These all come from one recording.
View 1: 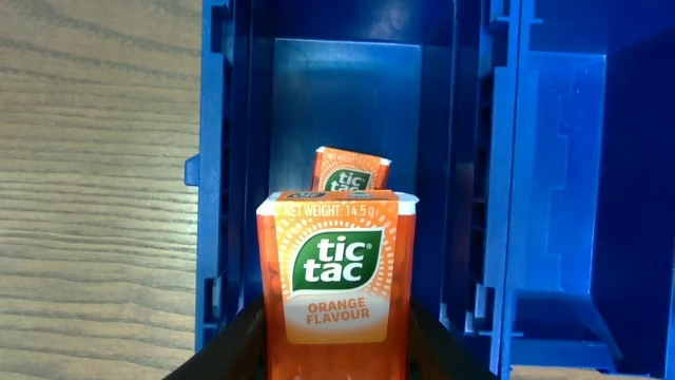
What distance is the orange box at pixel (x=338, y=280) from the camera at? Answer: 8.0 centimeters
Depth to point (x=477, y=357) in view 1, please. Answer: 11.5 centimeters
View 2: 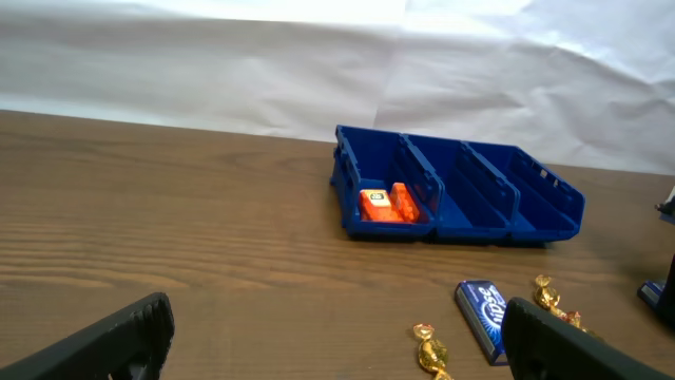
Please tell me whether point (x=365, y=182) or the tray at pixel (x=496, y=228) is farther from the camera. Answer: point (x=365, y=182)
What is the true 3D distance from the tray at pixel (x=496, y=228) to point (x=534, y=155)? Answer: 39.8 centimeters
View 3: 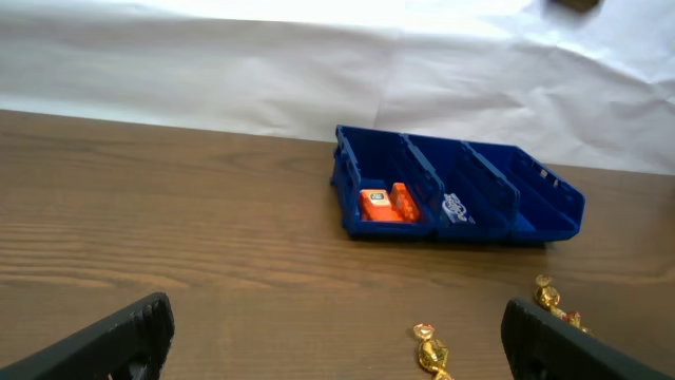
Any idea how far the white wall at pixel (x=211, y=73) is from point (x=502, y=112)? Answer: 52.7 centimeters
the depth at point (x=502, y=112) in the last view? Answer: 64.6 centimeters
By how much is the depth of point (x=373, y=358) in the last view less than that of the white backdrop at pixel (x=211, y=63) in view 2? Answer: 25.7 centimeters
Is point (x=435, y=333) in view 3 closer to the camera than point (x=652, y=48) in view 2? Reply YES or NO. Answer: YES
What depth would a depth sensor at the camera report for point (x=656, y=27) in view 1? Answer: 15.2 centimeters
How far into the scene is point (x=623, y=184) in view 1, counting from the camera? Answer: 17.2 centimeters
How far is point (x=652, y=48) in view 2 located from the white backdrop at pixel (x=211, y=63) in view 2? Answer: 77.8 centimeters
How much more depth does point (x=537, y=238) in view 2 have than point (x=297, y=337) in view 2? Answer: 15.0 centimeters
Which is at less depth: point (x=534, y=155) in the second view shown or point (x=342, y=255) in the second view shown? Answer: point (x=342, y=255) in the second view shown
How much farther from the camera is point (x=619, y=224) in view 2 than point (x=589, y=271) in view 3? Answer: 12.5 centimeters
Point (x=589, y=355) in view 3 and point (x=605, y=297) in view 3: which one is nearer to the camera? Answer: point (x=589, y=355) in view 3
